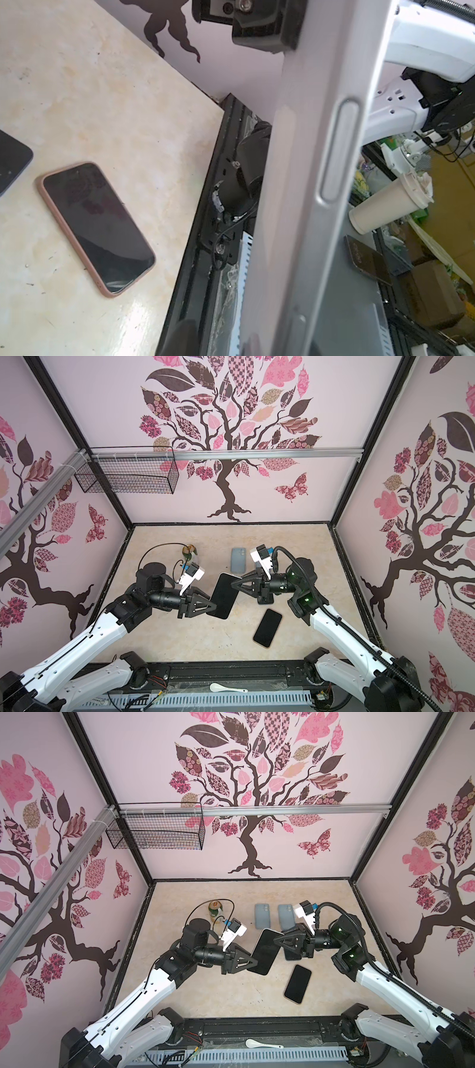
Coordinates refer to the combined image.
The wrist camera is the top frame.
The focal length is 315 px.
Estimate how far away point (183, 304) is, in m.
0.398
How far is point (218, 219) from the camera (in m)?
0.499
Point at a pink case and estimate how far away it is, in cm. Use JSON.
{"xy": [110, 294], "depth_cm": 33.7}
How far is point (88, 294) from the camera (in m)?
0.328
